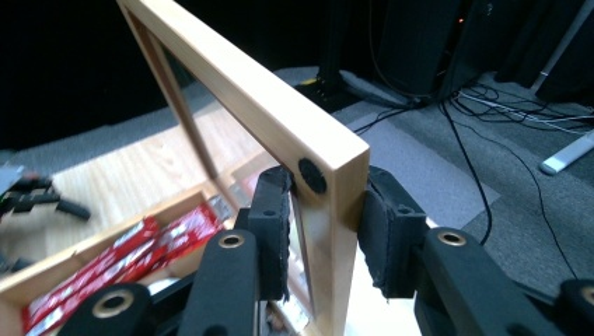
[request] Find the depth of the spot at pixel x=278, y=312. Answer in a sentence.
[reply] The depth is 10.7 in.
[request] So how far away from us is the spot at pixel x=104, y=216 in this picture? Tell me briefly.
[reply] 16.5 in from the camera.
[request] What's the extra depth of the spot at pixel x=343, y=72 beyond the spot at pixel x=69, y=123? Answer in a sentence.
[reply] The gap is 18.8 in.
[request] Depth of the spot at pixel x=301, y=77 minus depth of the spot at pixel x=17, y=137? Answer in a sentence.
[reply] That's about 23.5 in.
[request] Straight-line distance, the spot at pixel x=301, y=77 to the spot at pixel x=69, y=123? Tell me briefly.
[reply] Estimated: 45.2 in.
